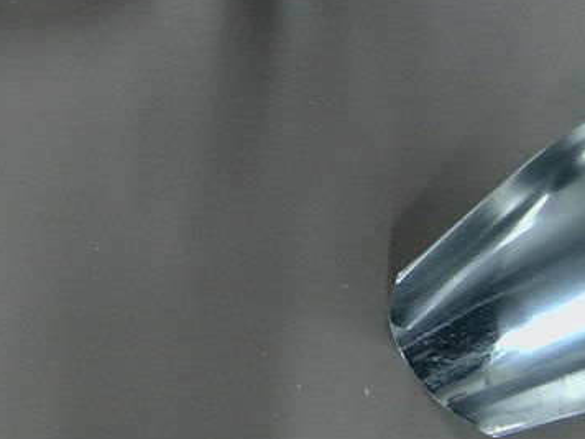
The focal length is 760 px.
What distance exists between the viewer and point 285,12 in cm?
32.3

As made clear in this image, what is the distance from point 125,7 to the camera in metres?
0.324

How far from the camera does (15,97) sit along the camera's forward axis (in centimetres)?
32.3

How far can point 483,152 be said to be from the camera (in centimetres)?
32.2

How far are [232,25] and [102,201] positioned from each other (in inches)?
3.72

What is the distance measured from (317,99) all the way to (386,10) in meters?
0.048

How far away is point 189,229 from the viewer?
32.1 centimetres

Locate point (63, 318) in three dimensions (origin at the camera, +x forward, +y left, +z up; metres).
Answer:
(0.320, 0.097, -0.042)

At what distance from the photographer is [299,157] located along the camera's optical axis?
1.056ft

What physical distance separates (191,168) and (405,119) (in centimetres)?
9.3

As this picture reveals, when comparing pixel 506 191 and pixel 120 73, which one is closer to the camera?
pixel 506 191

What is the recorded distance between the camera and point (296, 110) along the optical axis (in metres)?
0.322

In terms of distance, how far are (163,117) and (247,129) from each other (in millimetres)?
37

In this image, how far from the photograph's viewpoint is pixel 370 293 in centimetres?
32.0

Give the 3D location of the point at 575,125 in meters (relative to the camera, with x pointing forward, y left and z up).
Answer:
(0.322, -0.117, 0.039)

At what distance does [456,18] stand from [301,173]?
0.093 meters

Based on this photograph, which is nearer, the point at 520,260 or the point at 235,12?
the point at 520,260

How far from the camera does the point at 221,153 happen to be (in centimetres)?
32.2

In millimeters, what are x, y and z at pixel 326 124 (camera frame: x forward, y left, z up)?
(322, -14, 40)

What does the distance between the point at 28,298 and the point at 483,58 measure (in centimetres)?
21.8

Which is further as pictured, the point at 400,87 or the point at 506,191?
the point at 400,87
